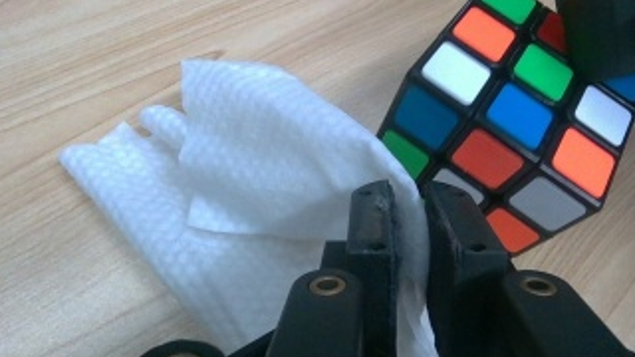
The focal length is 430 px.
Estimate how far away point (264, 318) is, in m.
0.110
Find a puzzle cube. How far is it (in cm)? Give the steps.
Location: (503, 127)
Edge pixels: (423, 58), (608, 184)
Span in the image = √((608 - 423)² + (184 - 58)²) = 224 px
Physical span ≈ 5.4 cm
Depth = focal length · physical span / span in the image = 430 · 5.4 / 224 = 10.4 cm
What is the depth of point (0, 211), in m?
0.126
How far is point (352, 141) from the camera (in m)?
0.090
